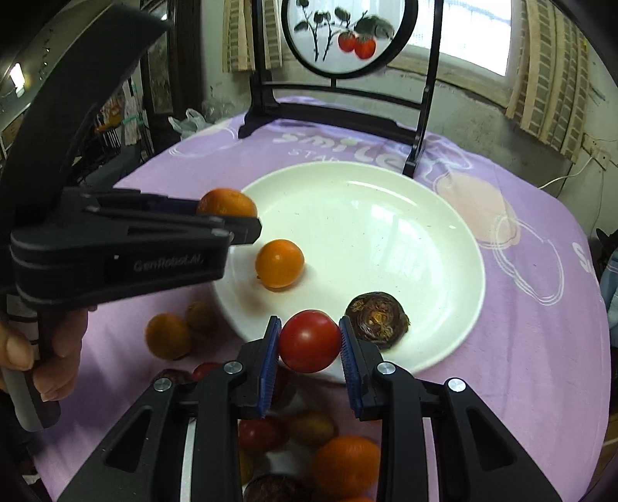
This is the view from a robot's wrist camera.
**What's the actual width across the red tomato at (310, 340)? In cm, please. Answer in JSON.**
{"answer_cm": 3.0}

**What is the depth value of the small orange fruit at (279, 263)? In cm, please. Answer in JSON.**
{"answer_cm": 18.0}

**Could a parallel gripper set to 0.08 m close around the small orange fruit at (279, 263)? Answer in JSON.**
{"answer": true}

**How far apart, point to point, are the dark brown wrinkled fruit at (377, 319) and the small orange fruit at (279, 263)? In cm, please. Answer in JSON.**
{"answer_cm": 8.3}

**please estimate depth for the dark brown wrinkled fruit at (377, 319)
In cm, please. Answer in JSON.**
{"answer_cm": 15.1}

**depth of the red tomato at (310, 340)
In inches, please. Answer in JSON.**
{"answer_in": 3.8}

